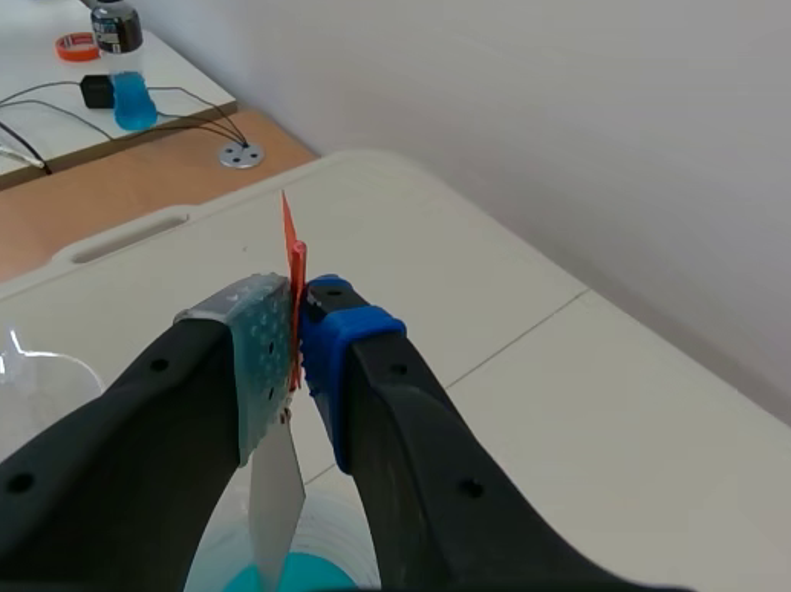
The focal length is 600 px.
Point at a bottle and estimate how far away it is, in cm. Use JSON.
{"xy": [117, 22], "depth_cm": 86.3}
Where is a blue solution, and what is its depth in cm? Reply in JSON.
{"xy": [136, 113], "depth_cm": 98.8}
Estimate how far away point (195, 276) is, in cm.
47.2
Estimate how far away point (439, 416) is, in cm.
7.7
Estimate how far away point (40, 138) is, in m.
0.96
